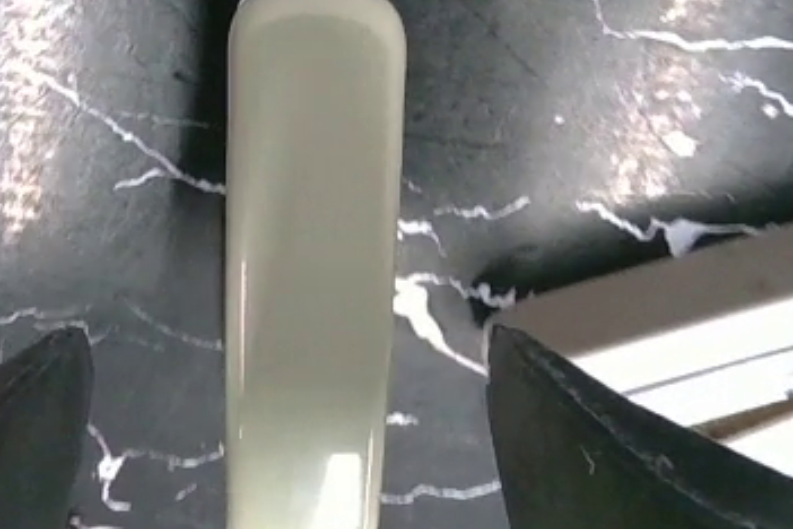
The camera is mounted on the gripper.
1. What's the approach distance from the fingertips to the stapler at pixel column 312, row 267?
0.6 centimetres
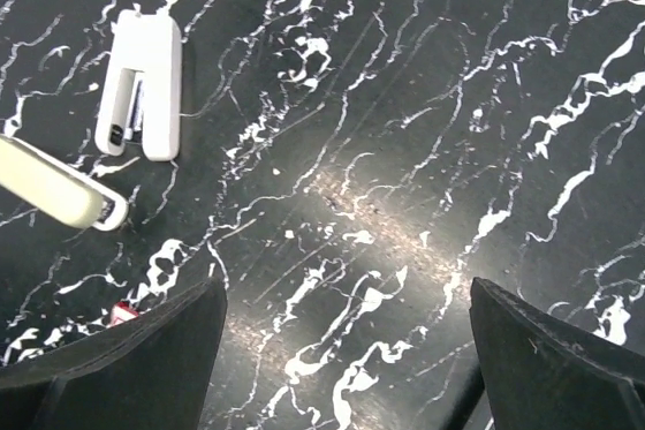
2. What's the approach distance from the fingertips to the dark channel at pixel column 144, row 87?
20.2 centimetres
